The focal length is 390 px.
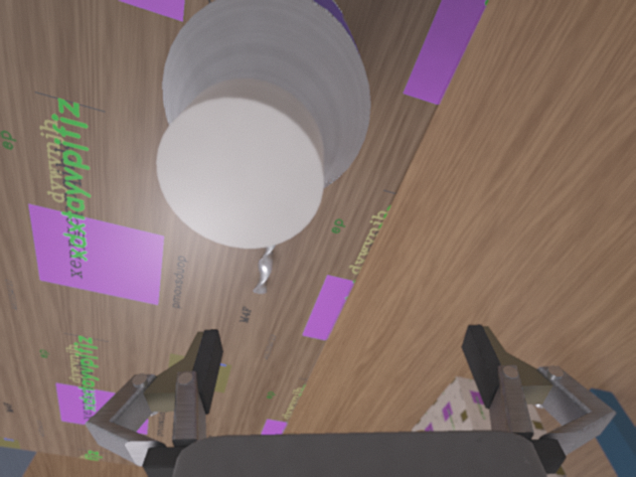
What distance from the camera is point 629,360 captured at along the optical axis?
1.648 m

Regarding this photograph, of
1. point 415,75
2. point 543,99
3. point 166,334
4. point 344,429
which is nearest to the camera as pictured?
point 415,75

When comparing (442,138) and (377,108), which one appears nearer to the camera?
(377,108)

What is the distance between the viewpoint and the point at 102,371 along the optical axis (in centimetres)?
32.2

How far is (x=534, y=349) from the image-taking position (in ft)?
5.296

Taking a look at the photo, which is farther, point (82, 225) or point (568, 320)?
point (568, 320)

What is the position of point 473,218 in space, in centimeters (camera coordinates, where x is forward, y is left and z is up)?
(124.6, -50.0, 6.6)

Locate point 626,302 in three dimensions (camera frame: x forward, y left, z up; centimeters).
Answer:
(145.4, -115.8, -24.1)

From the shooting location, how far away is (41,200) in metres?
0.227

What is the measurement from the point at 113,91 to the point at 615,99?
4.124ft

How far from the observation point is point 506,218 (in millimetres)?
1245

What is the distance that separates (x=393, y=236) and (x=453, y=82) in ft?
1.632

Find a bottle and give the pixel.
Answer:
[256, 128]

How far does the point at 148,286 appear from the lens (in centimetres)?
26.6

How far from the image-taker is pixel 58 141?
0.206 meters

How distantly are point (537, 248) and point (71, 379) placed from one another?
1374mm

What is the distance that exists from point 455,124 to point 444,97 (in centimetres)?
8.4

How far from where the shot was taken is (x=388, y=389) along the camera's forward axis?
1.788 metres
